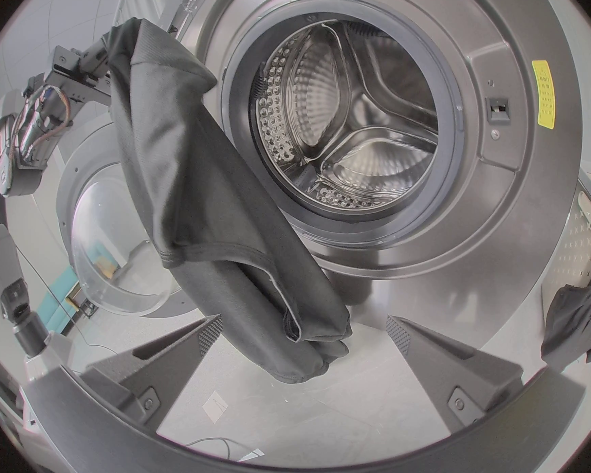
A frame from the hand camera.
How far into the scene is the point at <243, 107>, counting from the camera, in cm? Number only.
24.4
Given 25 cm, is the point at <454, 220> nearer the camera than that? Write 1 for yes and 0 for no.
1
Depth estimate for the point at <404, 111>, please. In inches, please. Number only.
11.8
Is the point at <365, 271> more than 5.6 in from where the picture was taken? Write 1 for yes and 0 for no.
1
